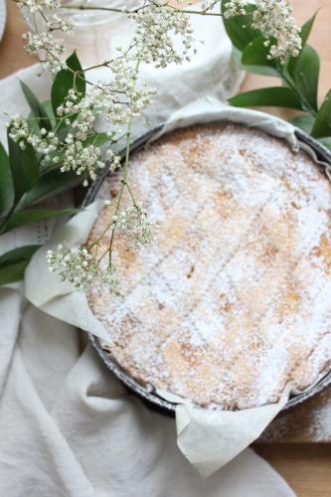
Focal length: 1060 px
Q: Range to the white flower cluster seen at column 81, row 268, in centimeters? Round it. Answer in a sentence.
A: The camera is 72 centimetres from the white flower cluster seen at column 81, row 268.
Q: In this picture, how far from the camera is the green leaf seen at column 267, row 98, in centimeters? Round it. Tell me briefly.
A: 90 centimetres from the camera.
Q: 100 centimetres: is point column 186, row 196 farther than that from the camera? Reply YES or NO.
A: NO.
Q: How far would I have to move to get from the green leaf seen at column 267, row 98 to the white flower cluster seen at column 81, row 268 in a straight line, in centimeters? Round it. Answer in a sentence.
A: It's about 27 centimetres.
Q: Based on this photo, what's the distance between point column 186, row 196 and point column 270, row 333, in centimeters? Round it. Tell me briefly.
A: ~13 centimetres
Q: What's the z-distance of point column 194, row 313 from the camera, in centimeters? Round it. Tell me briefly.
A: Roughly 85 centimetres.
